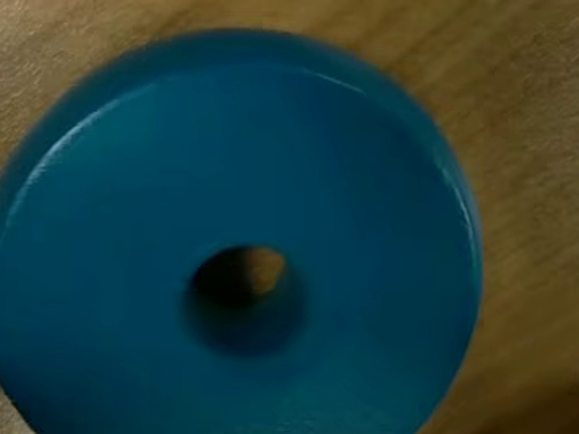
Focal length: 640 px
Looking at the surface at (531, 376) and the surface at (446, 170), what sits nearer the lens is the surface at (446, 170).
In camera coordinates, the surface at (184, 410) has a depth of 8.4cm.
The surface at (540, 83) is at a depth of 9.7cm.
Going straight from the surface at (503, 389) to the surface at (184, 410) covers 6.0cm.
